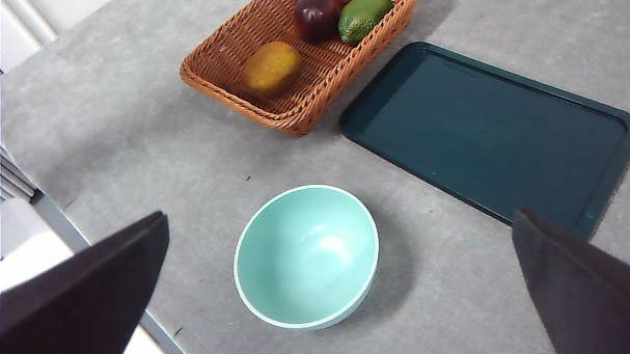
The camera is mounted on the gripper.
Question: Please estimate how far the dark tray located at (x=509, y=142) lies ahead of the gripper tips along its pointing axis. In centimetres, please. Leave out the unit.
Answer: 31.8

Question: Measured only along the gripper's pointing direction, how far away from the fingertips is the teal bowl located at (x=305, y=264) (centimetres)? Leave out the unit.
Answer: 24.2

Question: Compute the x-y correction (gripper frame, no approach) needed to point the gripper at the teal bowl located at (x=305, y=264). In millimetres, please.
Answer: 32 to the left, 210 down

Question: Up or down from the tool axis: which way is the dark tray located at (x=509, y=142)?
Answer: down

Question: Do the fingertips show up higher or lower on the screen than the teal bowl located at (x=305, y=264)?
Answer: higher

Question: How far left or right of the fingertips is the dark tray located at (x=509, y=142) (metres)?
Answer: 0.167 to the right

